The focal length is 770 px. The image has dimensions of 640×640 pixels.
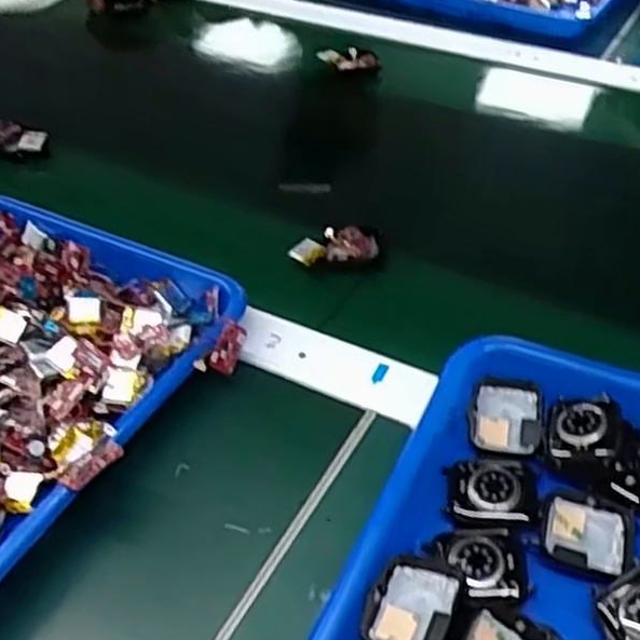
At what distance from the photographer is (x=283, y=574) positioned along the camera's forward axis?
0.384 m

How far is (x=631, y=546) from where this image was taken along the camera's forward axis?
340 millimetres

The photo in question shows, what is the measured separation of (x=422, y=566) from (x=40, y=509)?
18.6 centimetres

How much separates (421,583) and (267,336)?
0.205m

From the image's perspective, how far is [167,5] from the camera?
37.05 inches

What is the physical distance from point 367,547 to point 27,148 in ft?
1.583

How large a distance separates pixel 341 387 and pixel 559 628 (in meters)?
0.183

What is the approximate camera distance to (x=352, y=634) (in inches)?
12.42

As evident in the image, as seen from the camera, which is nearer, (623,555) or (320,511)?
(623,555)

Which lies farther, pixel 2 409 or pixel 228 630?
pixel 2 409

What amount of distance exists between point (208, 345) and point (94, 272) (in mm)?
120

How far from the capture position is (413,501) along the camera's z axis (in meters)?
0.356

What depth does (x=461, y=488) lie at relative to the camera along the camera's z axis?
0.363m

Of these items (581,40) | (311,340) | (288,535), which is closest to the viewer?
(288,535)

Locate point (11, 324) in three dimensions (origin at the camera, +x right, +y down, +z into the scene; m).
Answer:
(-0.180, 0.002, 0.472)

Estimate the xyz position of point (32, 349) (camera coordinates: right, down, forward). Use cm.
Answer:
(-16.1, 1.6, 45.3)

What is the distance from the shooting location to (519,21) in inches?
31.64

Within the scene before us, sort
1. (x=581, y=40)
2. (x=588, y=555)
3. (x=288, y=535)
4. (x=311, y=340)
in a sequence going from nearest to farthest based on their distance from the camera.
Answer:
(x=588, y=555)
(x=288, y=535)
(x=311, y=340)
(x=581, y=40)

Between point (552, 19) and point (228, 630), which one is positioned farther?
point (552, 19)

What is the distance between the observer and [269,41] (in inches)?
63.00

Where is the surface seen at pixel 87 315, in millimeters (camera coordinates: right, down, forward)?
(-136, -3, 469)

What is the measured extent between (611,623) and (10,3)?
3.484 ft

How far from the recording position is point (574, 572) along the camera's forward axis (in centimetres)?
33.5
